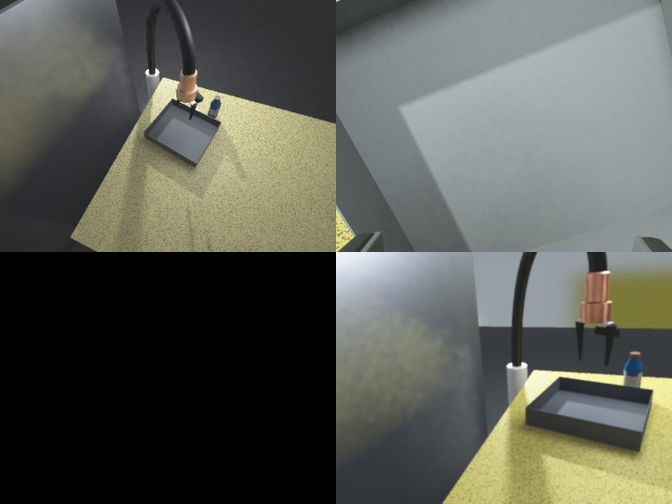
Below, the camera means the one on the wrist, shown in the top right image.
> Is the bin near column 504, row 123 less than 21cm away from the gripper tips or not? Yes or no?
Yes
